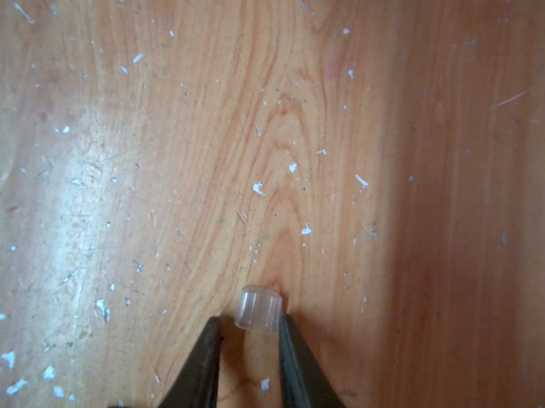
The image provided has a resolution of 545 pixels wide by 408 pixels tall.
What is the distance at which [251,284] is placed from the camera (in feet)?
0.336

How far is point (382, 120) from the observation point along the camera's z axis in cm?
11.3

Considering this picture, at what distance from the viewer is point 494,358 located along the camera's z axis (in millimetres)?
118

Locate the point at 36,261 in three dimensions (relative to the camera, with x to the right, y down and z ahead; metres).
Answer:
(-0.102, 0.024, 0.090)

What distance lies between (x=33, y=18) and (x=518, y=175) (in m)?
0.237

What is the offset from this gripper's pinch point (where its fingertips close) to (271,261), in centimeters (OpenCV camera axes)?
(0.8, -2.5, 0.8)

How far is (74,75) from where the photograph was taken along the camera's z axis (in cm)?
9.4

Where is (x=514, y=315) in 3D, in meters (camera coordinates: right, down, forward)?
(0.113, 0.049, 0.120)

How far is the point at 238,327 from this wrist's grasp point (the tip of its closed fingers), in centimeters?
0.9

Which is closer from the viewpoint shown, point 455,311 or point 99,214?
point 99,214

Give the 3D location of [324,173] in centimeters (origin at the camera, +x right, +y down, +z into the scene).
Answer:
(2.3, -1.3, 10.8)

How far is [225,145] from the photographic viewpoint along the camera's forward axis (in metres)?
0.102

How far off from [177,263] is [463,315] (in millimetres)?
134

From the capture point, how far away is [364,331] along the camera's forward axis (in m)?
0.109

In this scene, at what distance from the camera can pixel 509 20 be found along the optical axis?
0.123 m

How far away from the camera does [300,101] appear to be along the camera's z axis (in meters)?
0.108

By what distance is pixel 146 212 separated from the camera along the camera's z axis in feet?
0.319

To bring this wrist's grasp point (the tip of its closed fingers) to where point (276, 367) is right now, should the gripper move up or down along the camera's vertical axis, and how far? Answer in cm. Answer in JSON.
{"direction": "down", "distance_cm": 1.8}

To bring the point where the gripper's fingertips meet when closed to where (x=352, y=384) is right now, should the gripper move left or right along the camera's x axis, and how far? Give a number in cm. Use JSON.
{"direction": "right", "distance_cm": 4.4}

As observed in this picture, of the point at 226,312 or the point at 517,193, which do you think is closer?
the point at 226,312

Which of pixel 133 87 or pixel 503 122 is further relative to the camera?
pixel 503 122

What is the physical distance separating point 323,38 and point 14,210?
6.17 inches

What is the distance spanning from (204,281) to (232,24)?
4.35 inches

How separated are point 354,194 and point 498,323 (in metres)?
0.088

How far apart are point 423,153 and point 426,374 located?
0.312 feet
